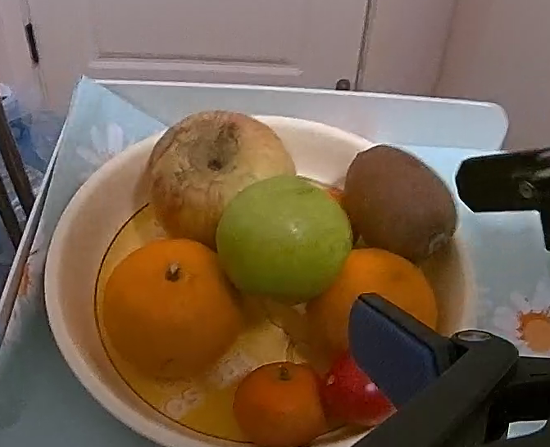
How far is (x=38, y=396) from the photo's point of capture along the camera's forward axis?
24.7 cm

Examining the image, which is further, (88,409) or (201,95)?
(201,95)

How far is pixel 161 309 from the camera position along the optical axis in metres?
0.236

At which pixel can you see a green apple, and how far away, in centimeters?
(283,239), 22.9 centimeters

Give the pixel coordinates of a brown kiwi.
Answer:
[399,202]

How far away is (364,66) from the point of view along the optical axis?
1360 millimetres

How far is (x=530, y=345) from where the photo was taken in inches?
11.72

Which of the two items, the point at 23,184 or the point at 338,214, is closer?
the point at 338,214

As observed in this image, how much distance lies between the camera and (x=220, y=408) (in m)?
0.257

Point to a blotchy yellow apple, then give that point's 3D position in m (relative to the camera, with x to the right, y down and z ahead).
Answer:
(219, 164), at (-0.025, -0.027, 0.274)

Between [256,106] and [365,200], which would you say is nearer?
[365,200]

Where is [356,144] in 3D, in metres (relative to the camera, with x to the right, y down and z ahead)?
(0.045, -0.043, 0.335)

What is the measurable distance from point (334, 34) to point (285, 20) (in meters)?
0.113

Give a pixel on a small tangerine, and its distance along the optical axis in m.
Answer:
[279, 405], 0.228 m

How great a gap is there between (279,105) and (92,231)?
13.6 centimetres

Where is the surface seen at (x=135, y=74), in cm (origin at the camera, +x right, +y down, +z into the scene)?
(-32.1, -34.5, 136.8)

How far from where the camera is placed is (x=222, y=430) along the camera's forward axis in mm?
249

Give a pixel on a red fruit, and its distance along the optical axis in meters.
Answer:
(352,395), 0.222 meters

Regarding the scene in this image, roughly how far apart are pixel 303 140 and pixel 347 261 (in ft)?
0.340

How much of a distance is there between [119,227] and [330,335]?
12.7cm

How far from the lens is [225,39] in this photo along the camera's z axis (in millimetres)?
1300

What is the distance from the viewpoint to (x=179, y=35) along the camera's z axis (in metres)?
1.291

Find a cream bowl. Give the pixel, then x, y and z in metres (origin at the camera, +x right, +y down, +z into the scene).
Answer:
(70, 254), at (-0.095, 0.015, 0.276)
